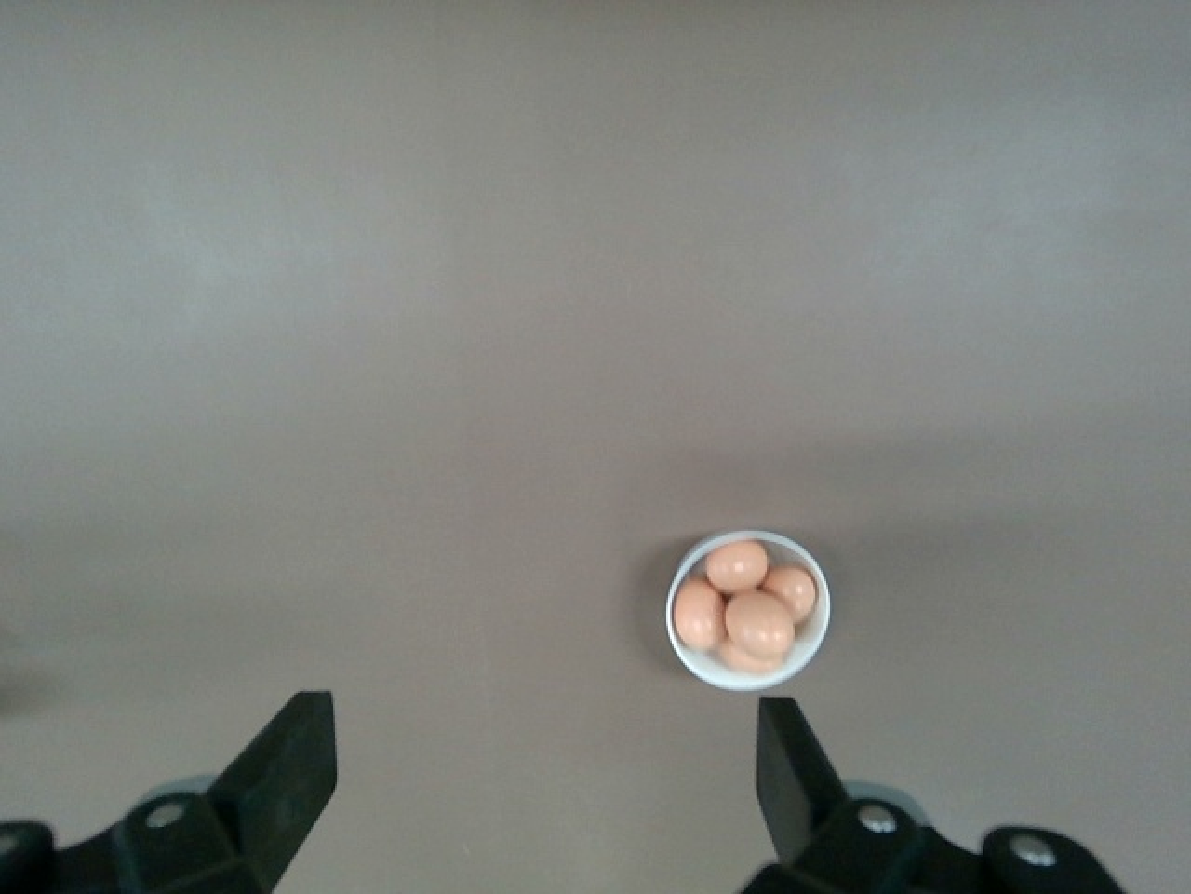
Let's figure out how wide the brown egg at pixel column 700, row 628 is. Use cm. Format: JSON
Answer: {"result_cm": 3.4}
Looking at this picture, how long is the brown egg at pixel column 700, row 628 in cm? Format: JSON
Answer: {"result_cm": 4.8}
